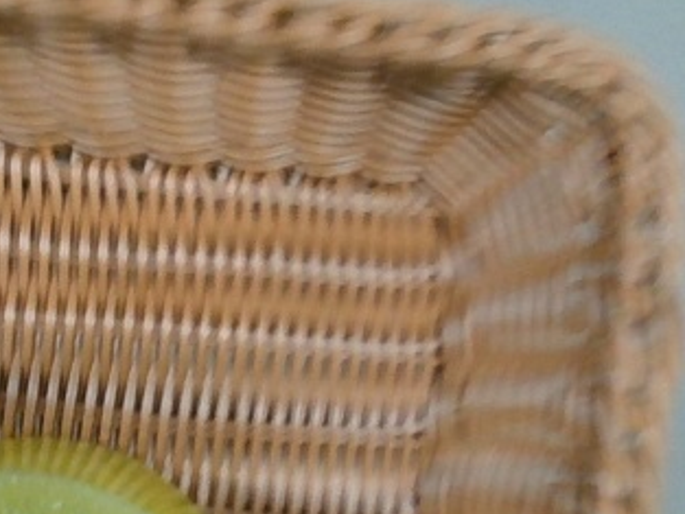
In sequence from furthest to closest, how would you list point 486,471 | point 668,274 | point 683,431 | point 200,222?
1. point 683,431
2. point 200,222
3. point 486,471
4. point 668,274

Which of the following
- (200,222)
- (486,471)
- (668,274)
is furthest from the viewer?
(200,222)

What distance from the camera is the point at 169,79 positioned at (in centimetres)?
20.6

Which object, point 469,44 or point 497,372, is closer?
point 469,44

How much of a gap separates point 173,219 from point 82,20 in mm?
64

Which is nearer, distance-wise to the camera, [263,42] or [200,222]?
[263,42]

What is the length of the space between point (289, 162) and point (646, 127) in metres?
0.09

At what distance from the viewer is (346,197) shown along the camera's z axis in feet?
0.79

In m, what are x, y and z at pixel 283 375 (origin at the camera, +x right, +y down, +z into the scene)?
(-0.017, 0.033, 0.234)

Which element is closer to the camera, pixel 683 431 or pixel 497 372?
pixel 497 372

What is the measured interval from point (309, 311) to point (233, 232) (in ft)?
0.10

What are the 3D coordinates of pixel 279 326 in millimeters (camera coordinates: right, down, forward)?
(-18, 19, 235)

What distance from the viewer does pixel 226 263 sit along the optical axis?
0.768ft

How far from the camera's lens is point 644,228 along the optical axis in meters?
0.19

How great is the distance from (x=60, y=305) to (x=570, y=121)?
13.9 cm

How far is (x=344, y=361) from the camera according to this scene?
0.24m

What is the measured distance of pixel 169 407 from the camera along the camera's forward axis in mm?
229

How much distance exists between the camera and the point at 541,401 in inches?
7.89

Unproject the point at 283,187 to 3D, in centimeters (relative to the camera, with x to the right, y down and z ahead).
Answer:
(-1.7, -2.0, 23.8)

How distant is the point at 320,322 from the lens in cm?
23.7

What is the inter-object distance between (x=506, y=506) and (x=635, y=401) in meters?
0.04

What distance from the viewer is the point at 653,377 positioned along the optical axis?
0.600 ft

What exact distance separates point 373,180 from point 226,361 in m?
0.07
